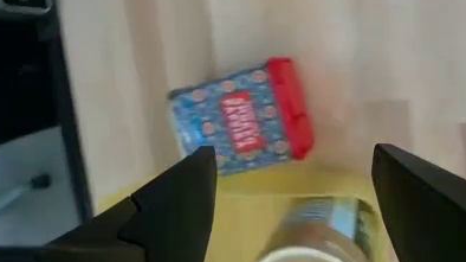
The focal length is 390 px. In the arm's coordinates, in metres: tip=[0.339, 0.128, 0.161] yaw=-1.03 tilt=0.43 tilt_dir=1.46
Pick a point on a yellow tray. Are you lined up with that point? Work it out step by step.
Yellow tray: at (257, 193)
Where the gripper would land: (364, 105)
Offset right in the image ≈ -0.058 m
Offset up in the image ≈ -0.052 m
Image right, in the arm's axes = (cos(yaw), sin(yaw)) = (cos(-1.03), sin(-1.03)) = (0.515, -0.857)
Image up, in the arm's axes = (-sin(yaw), cos(yaw)) = (0.857, 0.515)
Move = offset right · image right + offset up · image up = -0.058 · (0.515, -0.857) + (-0.052) · (0.857, 0.515) = (-0.074, 0.023) m
New position = tip + move = (0.339, 0.128) + (-0.074, 0.023) = (0.265, 0.151) m
Distance to move = √((-0.074)² + 0.023²) = 0.077 m
Lined up (within 0.02 m)? 0.077 ≥ 0.02, so no
